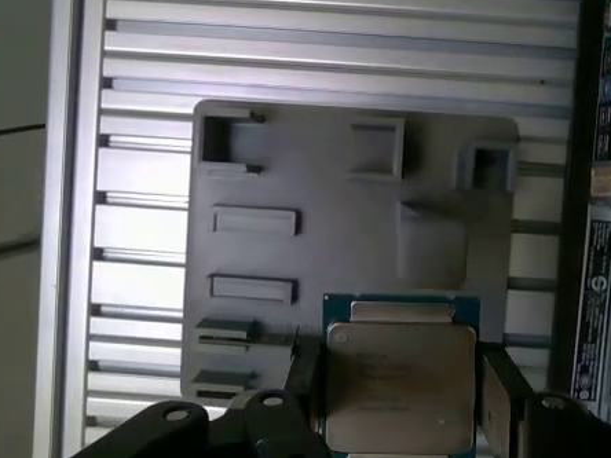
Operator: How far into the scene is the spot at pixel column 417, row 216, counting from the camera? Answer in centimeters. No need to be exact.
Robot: 23 centimeters
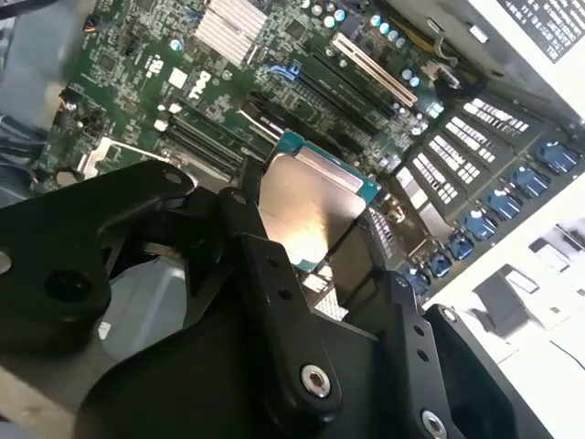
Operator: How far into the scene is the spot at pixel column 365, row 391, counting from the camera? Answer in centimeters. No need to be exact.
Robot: 7 centimeters
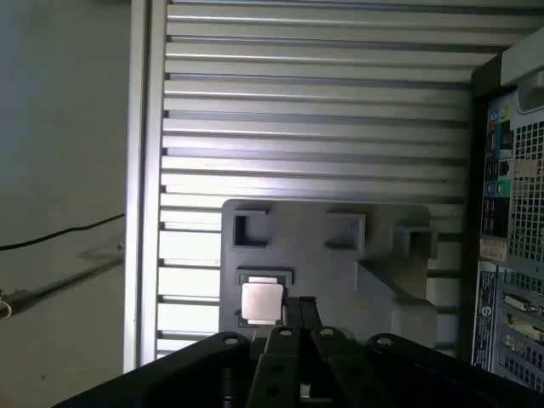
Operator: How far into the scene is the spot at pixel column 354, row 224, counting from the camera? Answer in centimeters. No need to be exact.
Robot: 33 centimeters
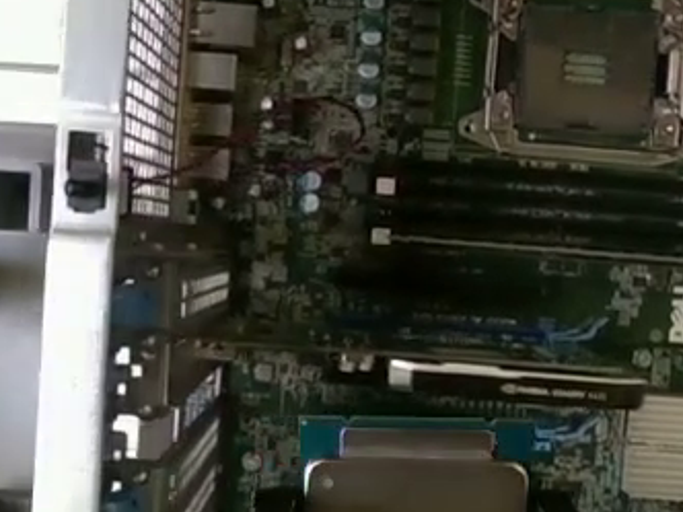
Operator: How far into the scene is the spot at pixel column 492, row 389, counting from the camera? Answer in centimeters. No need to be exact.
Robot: 28 centimeters
